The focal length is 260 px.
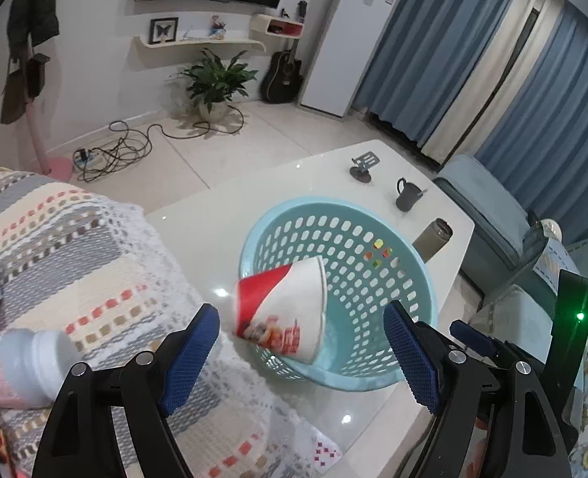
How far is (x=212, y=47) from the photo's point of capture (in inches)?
53.77

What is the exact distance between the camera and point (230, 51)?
58.61 inches

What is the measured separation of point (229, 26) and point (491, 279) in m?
2.454

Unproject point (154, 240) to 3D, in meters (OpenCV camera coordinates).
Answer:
(-0.109, 0.001, 0.176)

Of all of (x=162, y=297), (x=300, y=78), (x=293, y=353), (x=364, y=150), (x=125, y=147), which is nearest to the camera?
(x=162, y=297)

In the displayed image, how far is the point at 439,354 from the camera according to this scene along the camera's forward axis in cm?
7.2

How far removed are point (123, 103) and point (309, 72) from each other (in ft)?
5.220

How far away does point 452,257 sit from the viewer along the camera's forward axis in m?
0.816

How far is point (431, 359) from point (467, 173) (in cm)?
173.6

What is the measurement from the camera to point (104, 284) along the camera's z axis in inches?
5.44

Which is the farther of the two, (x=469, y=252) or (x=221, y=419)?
(x=469, y=252)

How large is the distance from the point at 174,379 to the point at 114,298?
10.6cm

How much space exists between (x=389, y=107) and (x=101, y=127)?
8.198 feet

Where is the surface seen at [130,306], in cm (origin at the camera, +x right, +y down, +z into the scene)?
(-10.7, 4.3, 13.8)

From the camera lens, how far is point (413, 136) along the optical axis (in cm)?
218.4

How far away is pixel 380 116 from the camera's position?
2296 millimetres

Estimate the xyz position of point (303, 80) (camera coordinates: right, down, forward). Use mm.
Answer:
(83, -1551, 2150)

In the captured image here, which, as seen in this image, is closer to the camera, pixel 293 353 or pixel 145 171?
pixel 293 353

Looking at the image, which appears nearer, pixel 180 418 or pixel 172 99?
pixel 180 418

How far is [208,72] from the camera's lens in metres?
1.294

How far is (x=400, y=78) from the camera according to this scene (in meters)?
1.977

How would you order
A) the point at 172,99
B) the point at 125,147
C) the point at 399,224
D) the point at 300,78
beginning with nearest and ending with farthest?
the point at 399,224
the point at 125,147
the point at 172,99
the point at 300,78

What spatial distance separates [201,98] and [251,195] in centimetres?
121.9
